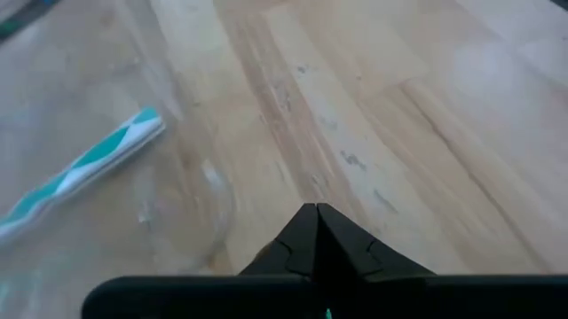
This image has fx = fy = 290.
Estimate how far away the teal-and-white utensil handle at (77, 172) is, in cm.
14.5
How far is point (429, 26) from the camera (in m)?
0.168
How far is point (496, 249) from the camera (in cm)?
10.6
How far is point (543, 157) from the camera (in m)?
0.120
